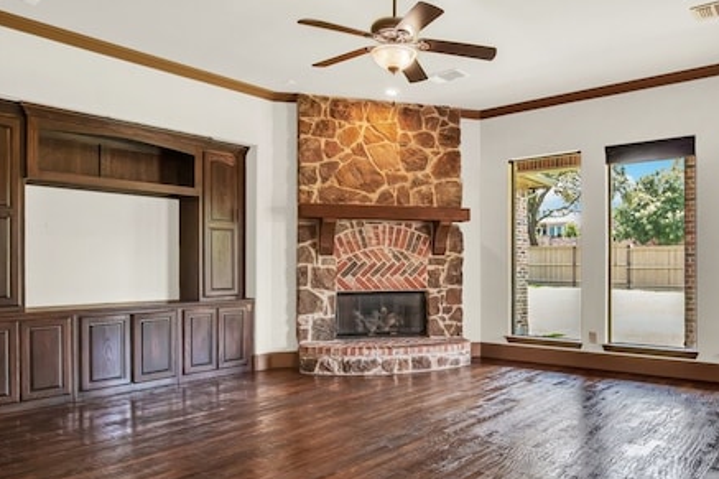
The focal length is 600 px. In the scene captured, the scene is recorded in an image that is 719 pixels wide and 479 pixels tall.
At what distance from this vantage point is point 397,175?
714cm

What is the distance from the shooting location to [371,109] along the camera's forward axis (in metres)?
7.11

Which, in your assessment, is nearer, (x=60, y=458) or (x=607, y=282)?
(x=60, y=458)

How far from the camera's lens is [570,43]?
5.14 metres

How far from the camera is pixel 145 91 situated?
5895mm

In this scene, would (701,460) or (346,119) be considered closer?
(701,460)

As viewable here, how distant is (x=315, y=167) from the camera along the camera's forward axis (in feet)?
22.6

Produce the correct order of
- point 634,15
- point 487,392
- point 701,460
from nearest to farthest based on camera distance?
point 701,460 < point 634,15 < point 487,392

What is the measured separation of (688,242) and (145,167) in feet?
18.3

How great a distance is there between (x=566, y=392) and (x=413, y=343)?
1899mm

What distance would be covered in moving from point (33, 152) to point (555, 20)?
4.35m

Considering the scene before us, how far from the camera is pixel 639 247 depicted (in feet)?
20.1

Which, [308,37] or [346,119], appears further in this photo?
[346,119]

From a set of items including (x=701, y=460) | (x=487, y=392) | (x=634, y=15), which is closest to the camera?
(x=701, y=460)

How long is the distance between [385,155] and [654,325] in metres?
3.53

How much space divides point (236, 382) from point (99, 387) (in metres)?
1.20

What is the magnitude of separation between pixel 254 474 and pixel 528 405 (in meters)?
2.43

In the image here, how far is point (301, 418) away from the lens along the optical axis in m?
4.53

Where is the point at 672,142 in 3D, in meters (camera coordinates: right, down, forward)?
(3.19, -0.99, 5.90)

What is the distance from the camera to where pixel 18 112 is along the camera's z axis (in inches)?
206

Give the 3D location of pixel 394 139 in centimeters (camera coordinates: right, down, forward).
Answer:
(42, -118, 715)

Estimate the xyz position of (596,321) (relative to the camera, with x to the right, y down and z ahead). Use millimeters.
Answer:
(2602, 901, 6330)

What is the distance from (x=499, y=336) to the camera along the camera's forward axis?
7204 mm
